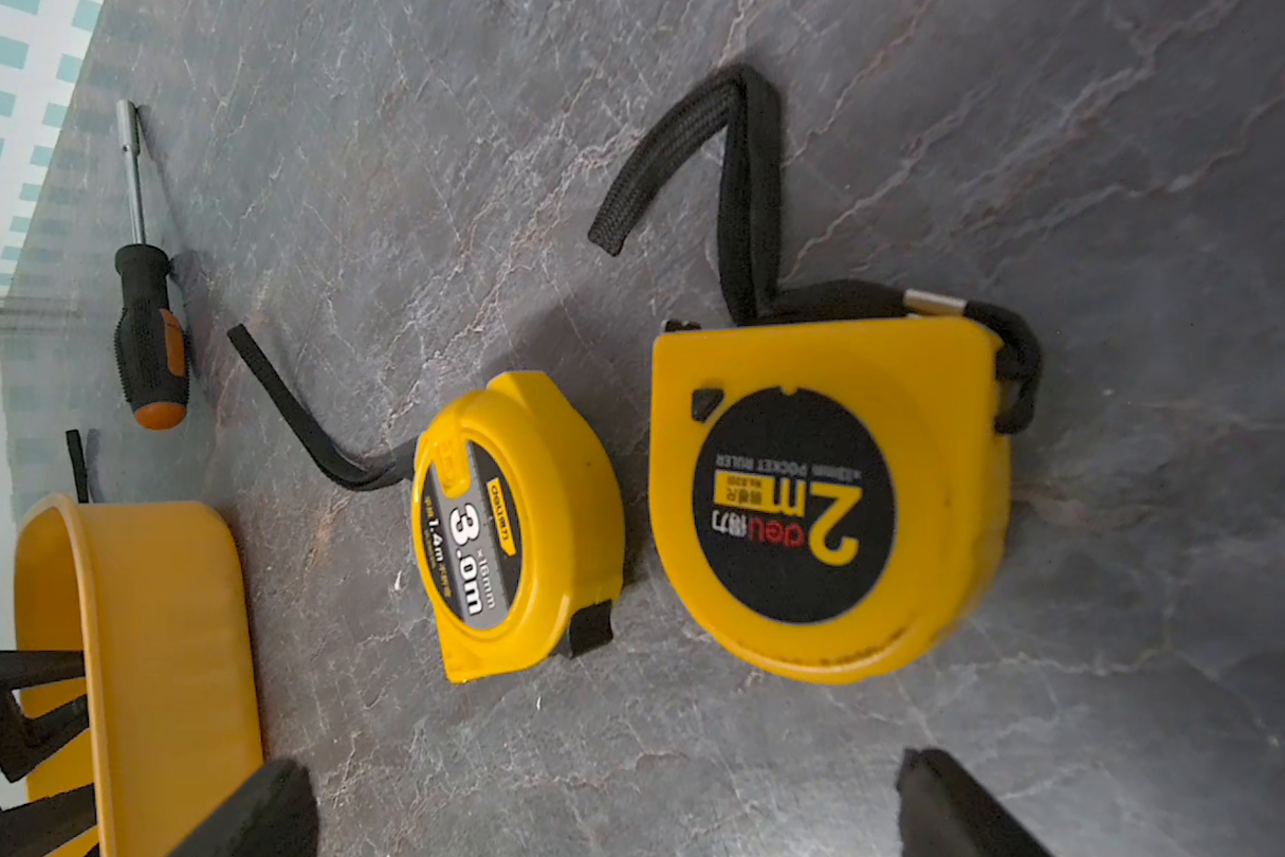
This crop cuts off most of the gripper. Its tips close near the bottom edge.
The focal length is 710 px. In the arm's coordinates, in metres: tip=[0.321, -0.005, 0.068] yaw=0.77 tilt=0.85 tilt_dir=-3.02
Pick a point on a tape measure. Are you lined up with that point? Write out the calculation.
Tape measure: at (836, 419)
Where the gripper would land if it went straight down: (814, 686)
Gap right in the image ≈ 0.016 m
Gap up in the image ≈ 0.050 m
Image right, in the arm's axes = (cos(yaw), sin(yaw)) = (cos(0.77), sin(0.77)) = (0.718, 0.696)
Image up, in the arm's axes = (-sin(yaw), cos(yaw)) = (-0.696, 0.718)
Move = gap right × image right + gap up × image up = 0.016 × (0.718, 0.696) + 0.050 × (-0.696, 0.718) = (-0.023, 0.047) m
Target = tip + move = (0.321, -0.005) + (-0.023, 0.047) = (0.298, 0.042) m
Length of the move = √((-0.023)² + 0.047²) = 0.052 m
Lined up (within 0.02 m)? 0.052 ≥ 0.02, so no
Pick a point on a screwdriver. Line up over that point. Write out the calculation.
Screwdriver: at (144, 335)
Where the gripper would land if it went straight down: (814, 686)
Gap right in the image ≈ -0.346 m
Gap up in the image ≈ 0.086 m
Image right, in the arm's axes = (cos(yaw), sin(yaw)) = (cos(0.77), sin(0.77)) = (0.718, 0.696)
Image up, in the arm's axes = (-sin(yaw), cos(yaw)) = (-0.696, 0.718)
Move = gap right × image right + gap up × image up = -0.346 × (0.718, 0.696) + 0.086 × (-0.696, 0.718) = (-0.308, -0.179) m
Target = tip + move = (0.321, -0.005) + (-0.308, -0.179) = (0.013, -0.184) m
Length of the move = √((-0.308)² + (-0.179)²) = 0.356 m
Lined up already (within 0.02 m)? 0.356 ≥ 0.02, so no
